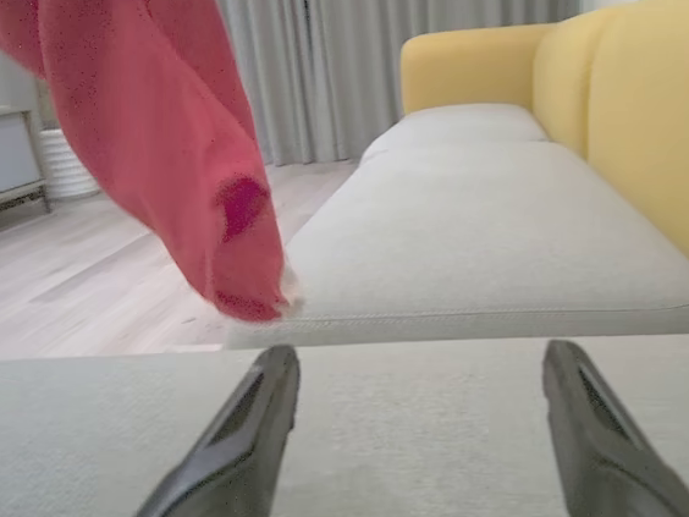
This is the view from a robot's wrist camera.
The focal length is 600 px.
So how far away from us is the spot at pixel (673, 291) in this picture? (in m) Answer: 0.610 metres.
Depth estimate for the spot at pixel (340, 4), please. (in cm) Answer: Roughly 363.7 centimetres.
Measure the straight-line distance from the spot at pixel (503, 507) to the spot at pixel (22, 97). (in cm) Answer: I'd say 379.4 centimetres.
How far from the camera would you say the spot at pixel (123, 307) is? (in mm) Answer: About 1752 millimetres from the camera.
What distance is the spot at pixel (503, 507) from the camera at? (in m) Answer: Approximately 0.270 metres.
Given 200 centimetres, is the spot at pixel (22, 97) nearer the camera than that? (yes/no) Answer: no
